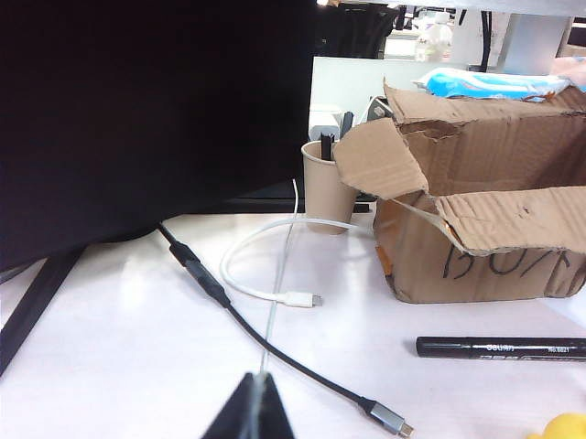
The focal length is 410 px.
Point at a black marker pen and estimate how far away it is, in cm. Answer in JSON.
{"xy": [479, 347], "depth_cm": 31.9}
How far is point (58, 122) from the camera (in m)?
0.290
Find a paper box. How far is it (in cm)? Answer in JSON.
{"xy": [477, 182], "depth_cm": 41.6}
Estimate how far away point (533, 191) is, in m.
0.296
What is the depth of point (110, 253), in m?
0.423
